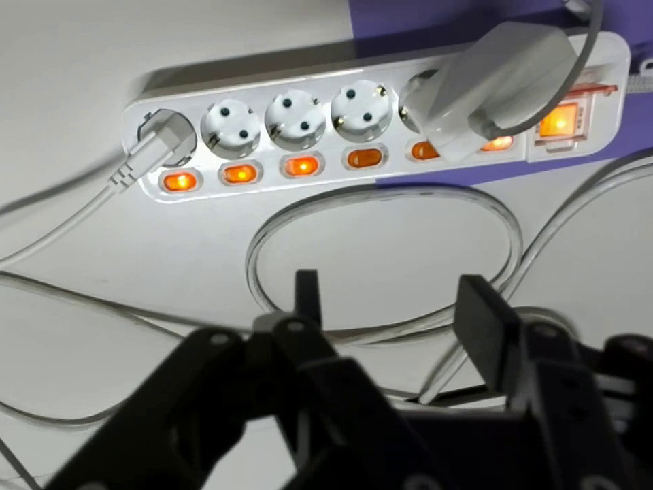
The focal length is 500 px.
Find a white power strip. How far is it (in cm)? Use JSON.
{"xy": [305, 126], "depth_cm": 33.4}
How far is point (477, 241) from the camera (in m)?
0.395
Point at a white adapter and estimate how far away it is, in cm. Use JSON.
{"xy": [505, 77], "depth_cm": 22.6}
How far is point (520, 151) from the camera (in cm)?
32.4
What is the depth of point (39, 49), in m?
0.336
